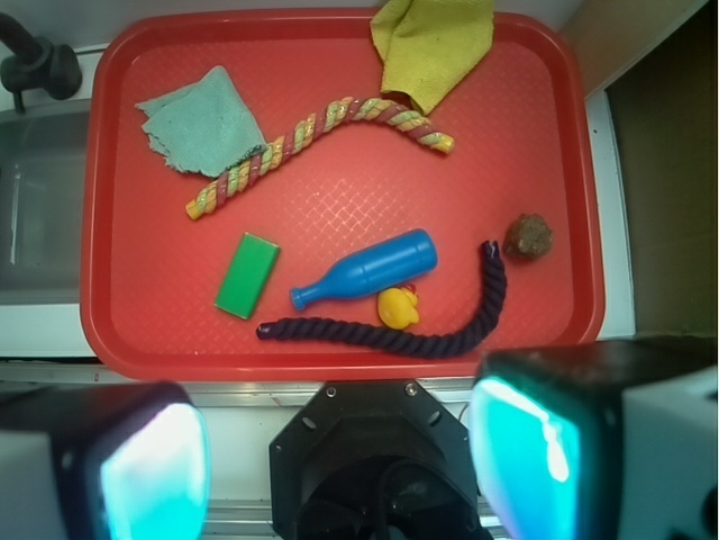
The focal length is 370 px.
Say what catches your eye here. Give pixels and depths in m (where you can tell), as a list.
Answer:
- green block (248,277): 0.286 m
- yellow cloth (430,45): 0.296 m
- dark navy rope (403,336)
- teal cloth (205,122): 0.299 m
- red tray (338,356): 0.287 m
- multicolored rope (307,132)

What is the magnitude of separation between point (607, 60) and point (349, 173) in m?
0.223

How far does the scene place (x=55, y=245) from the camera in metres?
0.305

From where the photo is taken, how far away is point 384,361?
282 mm

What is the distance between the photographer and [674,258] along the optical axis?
26.9 cm

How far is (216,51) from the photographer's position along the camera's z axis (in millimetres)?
312

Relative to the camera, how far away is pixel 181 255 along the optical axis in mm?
298

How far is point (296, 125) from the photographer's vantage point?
30.7cm

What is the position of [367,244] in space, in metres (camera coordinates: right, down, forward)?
(0.021, -0.025, 0.300)

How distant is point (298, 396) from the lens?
0.295 meters

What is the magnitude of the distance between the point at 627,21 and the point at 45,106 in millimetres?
486

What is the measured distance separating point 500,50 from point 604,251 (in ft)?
0.652

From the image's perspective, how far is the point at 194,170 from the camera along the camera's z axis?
0.297 meters

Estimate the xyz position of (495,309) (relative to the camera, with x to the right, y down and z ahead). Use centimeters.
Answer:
(12.0, 2.7, 28.5)

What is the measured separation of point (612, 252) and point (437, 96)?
20.3cm
